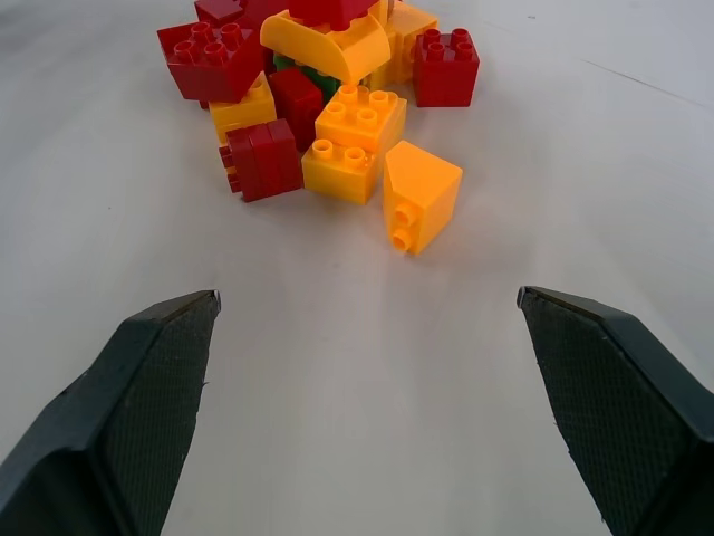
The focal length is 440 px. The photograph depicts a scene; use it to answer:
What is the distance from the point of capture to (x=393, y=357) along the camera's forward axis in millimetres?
163

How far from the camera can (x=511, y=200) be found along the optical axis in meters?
0.203

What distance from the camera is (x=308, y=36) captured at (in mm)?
198

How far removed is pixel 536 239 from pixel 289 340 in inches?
4.43

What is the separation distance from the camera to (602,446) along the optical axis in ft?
0.233

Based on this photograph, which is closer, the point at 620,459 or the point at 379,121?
the point at 620,459

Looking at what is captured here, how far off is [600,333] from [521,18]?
30.0 cm

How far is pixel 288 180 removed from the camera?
0.676 feet

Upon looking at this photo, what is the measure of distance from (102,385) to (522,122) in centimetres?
23.5

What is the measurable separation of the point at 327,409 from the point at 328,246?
74 mm

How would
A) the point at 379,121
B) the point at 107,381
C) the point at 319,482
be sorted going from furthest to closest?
the point at 379,121 → the point at 319,482 → the point at 107,381

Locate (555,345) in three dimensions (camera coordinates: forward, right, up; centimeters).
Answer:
(8.7, 4.1, -1.6)

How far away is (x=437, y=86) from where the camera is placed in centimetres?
23.5

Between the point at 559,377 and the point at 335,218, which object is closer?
the point at 559,377

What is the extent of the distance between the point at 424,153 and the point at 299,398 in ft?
0.353

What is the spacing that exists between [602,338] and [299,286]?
0.130 m

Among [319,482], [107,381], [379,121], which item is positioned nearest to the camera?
[107,381]

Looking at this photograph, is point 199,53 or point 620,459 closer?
point 620,459

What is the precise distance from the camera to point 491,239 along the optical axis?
191 mm

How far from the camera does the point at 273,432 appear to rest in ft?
0.481

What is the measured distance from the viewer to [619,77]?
25.4cm

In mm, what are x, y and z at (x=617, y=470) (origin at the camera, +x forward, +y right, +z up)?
(67, 41, -31)

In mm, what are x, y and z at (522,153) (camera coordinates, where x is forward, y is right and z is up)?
(221, 87, 58)
